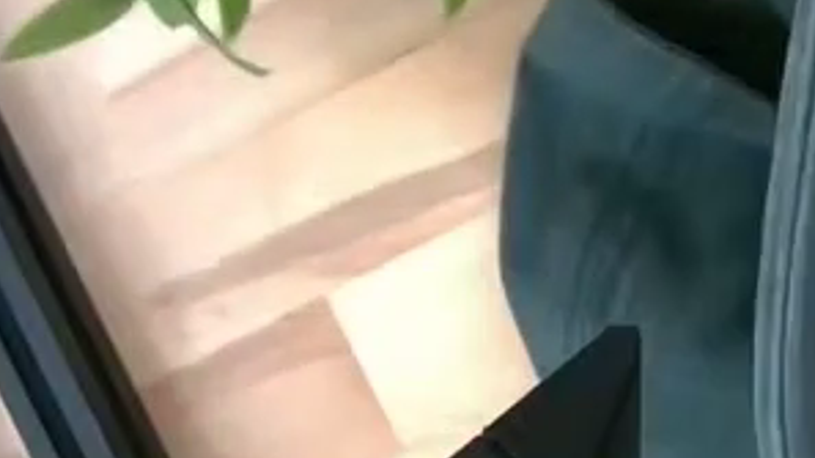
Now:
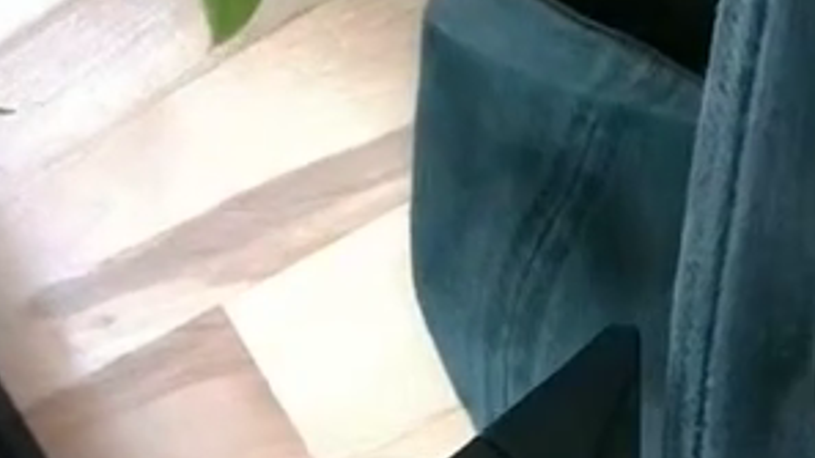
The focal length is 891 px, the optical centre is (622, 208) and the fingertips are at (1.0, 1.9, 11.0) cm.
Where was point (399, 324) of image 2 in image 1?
[482, 312]
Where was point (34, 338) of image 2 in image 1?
[154, 325]
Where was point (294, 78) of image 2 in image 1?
[401, 104]
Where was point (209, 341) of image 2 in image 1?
[311, 329]
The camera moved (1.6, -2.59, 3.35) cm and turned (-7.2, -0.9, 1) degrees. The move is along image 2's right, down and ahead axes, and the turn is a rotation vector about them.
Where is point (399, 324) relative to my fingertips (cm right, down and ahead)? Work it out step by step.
Same point in image 1: (482, 312)
Lens distortion: small
With the camera's turn undone = (482, 312) rotated by (7.2, 0.9, -1) degrees = (498, 202)
Parallax in y = 202 - 324 = -122 px
Pixels from centre = 202 - 208 = -6 px
Depth = (focal length * move down - pixels from centre * move ahead) / parallax = (891 * (-2.59) - (-6) * 3.35) / (-122) = (-2307.69 - (-20.1)) / (-122) = -2287.59 / (-122) = 18.8 cm
Right of the camera = (x - centre x) * depth / focal length = (399 - 622) * 18.8 / 891 = -4.7 cm
Down from the camera = (y - centre y) * depth / focal length = (324 - 208) * 18.8 / 891 = 2.4 cm
Offset = (right, down, depth) - fingertips = (-4.7, 2.4, 18.8) - (1.0, 1.9, 11.0) = (-5.7, 0.5, 7.8) cm
Would closing now pinch that exact spot? no
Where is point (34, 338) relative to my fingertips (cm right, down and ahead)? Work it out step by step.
Same point in image 1: (154, 325)
Lens distortion: small
With the camera's turn undone = (154, 325) rotated by (7.2, 0.9, -1) degrees = (177, 220)
Parallax in x = 177 - 34 = 143 px
Pixels from centre = 177 - 622 = -445 px
Depth = (focal length * move right - pixels from centre * move ahead) / parallax = (891 * 1.6 - (-445) * 3.35) / 143 = (1425.6 - (-1490.75)) / 143 = 2916.35 / 143 = 20.4 cm
Right of the camera: about -13.7 cm
Down from the camera: about 3.0 cm
Offset = (right, down, depth) - fingertips = (-13.7, 3.0, 20.4) - (1.0, 1.9, 11.0) = (-14.7, 1.1, 9.4) cm
Would closing now pinch that exact spot? no
